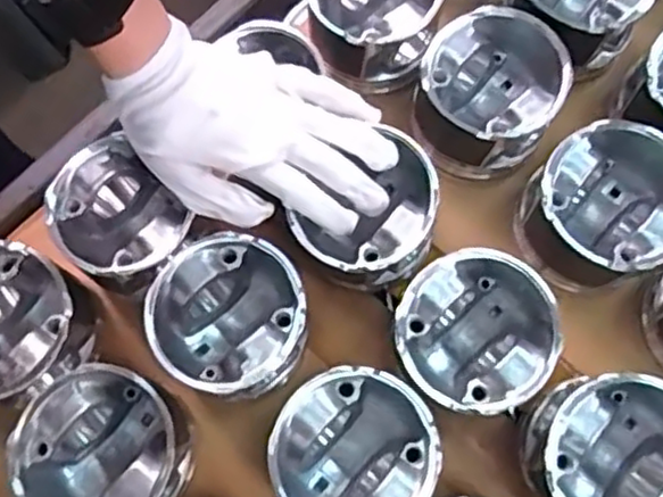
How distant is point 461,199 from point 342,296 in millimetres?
115

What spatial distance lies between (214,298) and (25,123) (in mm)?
1027

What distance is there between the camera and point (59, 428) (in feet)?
1.447

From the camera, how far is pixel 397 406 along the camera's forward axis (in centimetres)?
47.6

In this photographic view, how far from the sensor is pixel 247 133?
45.2cm

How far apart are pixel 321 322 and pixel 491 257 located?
0.136 metres

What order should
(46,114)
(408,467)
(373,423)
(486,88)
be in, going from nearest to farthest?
(408,467) → (373,423) → (486,88) → (46,114)

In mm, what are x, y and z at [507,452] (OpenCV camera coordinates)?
(114, 132, 515)

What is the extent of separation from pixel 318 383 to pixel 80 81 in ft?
3.447

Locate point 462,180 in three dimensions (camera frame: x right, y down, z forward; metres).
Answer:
(0.094, -0.050, 0.550)

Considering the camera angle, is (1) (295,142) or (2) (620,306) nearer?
(1) (295,142)

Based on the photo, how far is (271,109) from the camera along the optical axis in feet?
1.513

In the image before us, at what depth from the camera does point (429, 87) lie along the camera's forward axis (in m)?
0.492

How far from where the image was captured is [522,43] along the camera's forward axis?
0.509 metres

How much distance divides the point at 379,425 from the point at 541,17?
0.930ft

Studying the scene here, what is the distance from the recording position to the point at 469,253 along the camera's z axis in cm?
45.6

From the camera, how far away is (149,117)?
17.48 inches

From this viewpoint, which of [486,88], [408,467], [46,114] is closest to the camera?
[408,467]

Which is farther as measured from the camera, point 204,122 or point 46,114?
point 46,114

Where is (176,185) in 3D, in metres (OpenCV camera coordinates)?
(-0.094, -0.038, 0.452)

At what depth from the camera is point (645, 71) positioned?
1.641 feet

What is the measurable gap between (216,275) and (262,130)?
3.73 inches
